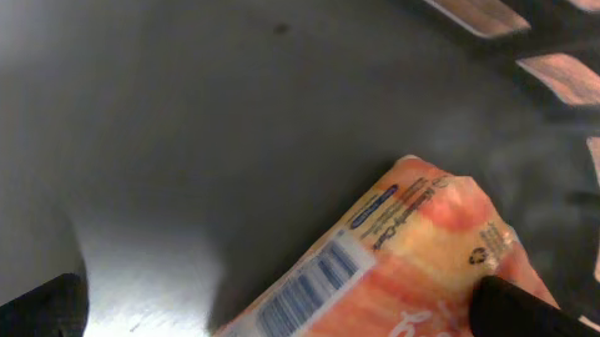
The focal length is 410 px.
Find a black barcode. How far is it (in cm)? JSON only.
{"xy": [329, 268], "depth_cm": 9.2}
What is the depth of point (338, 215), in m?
0.105
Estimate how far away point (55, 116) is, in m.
0.088
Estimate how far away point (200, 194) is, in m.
0.098
